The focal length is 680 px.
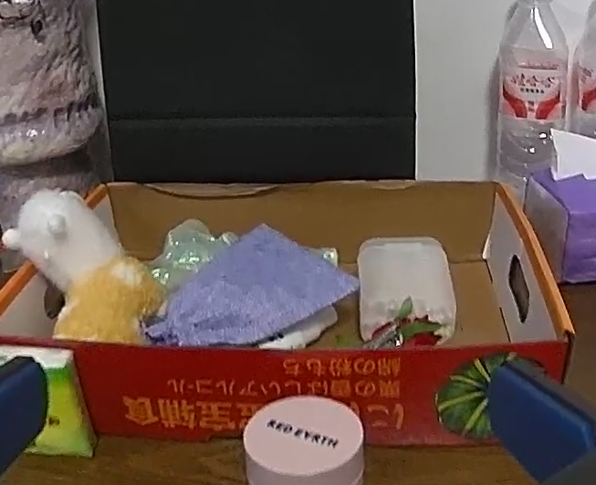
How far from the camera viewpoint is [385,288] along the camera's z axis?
44.8 cm

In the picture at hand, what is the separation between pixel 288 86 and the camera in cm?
51.8

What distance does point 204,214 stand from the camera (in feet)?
1.836

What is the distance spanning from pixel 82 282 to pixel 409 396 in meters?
0.216

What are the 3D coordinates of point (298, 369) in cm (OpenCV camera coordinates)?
(0.1, 6.4, 34.1)

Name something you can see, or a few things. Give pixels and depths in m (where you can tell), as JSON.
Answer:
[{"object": "jar", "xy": [304, 468], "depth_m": 0.288}, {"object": "box", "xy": [266, 391], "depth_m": 0.351}, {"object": "clear tub", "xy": [403, 285]}, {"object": "purple cloth", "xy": [253, 297], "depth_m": 0.417}, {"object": "crumpled bag", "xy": [193, 243], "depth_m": 0.506}, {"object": "plush toy", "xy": [87, 275], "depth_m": 0.423}]

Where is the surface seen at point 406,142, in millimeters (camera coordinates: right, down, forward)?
(85, -78, 522)

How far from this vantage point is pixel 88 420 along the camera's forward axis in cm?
36.3

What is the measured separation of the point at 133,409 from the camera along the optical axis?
369 millimetres

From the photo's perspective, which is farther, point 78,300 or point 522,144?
point 522,144

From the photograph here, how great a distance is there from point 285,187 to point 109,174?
23.4cm

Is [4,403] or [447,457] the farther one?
[447,457]

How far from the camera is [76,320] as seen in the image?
15.45 inches

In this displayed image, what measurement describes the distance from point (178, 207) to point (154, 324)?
0.169m

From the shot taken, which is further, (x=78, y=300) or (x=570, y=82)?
(x=570, y=82)

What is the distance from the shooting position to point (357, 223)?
549mm

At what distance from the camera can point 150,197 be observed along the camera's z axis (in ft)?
1.834

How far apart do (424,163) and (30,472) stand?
0.464m
